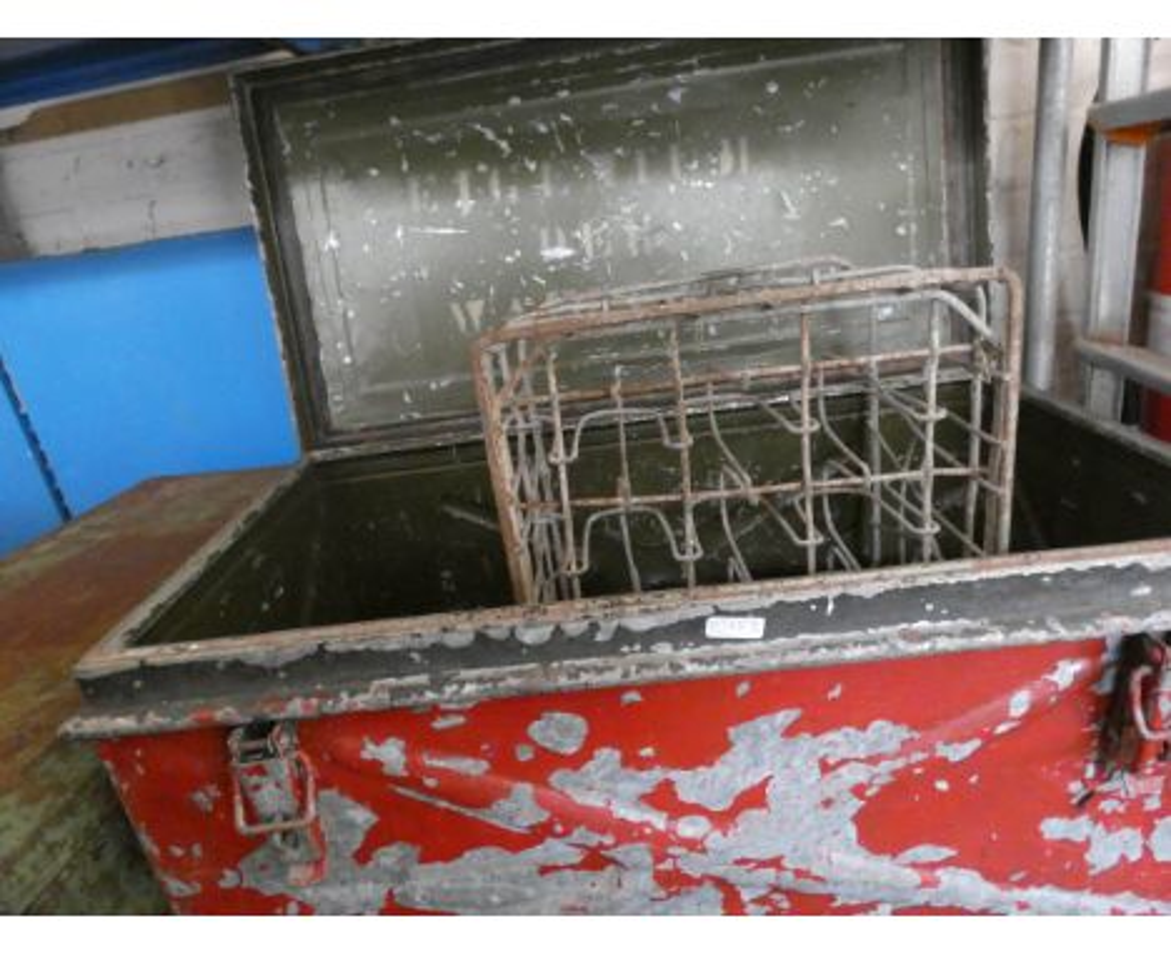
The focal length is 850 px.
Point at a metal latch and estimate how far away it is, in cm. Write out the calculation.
Position in the image: (278, 797)
Opposite edges: (251, 724), (311, 882)
Size in pixels = √((311 - 251)² + (882 - 724)²) = 169 px
Physical size ≈ 8.4 cm
Distance from the camera = focal length × physical size / size in pixels = 850 × 8.4 / 169 = 42.2 cm
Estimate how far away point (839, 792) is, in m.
0.44
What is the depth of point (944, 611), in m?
0.41
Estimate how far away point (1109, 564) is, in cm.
40.1
